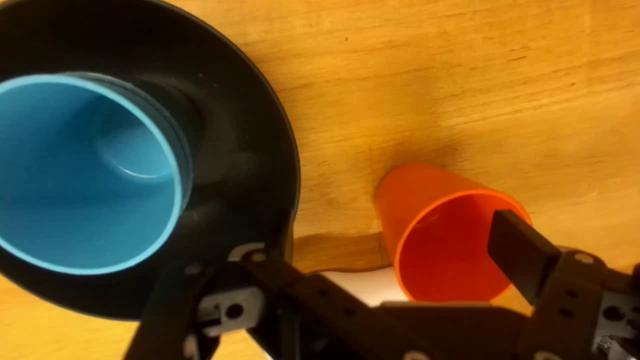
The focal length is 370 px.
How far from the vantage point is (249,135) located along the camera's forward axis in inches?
8.93

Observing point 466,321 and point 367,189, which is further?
point 367,189

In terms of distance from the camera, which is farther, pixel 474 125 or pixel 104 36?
pixel 474 125

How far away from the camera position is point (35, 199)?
0.519ft

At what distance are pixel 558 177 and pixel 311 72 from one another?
20.6cm

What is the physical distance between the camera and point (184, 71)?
21.6 cm

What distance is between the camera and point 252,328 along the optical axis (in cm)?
11.6

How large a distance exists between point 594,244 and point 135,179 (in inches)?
14.05

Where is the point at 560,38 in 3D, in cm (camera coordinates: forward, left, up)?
(24.5, -15.9, 9.6)

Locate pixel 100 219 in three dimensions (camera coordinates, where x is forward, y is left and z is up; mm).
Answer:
(177, 106, -18)

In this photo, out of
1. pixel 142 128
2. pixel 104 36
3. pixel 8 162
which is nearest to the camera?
pixel 8 162

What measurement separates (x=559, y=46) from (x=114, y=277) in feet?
1.051

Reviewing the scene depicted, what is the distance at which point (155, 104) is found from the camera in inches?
5.93

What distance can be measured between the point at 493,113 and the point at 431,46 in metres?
0.067

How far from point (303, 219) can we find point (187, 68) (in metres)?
0.128

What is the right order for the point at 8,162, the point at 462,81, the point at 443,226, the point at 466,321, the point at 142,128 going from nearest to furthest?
the point at 466,321 < the point at 8,162 < the point at 142,128 < the point at 462,81 < the point at 443,226

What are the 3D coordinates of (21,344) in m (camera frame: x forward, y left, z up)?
(0.282, 0.230, -0.125)

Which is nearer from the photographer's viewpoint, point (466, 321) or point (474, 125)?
point (466, 321)

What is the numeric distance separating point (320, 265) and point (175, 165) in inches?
6.85

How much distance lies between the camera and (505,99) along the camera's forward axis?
25.6cm

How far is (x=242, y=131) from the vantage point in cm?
23.0

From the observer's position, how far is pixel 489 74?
0.248m

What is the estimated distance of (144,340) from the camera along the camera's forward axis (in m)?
0.082
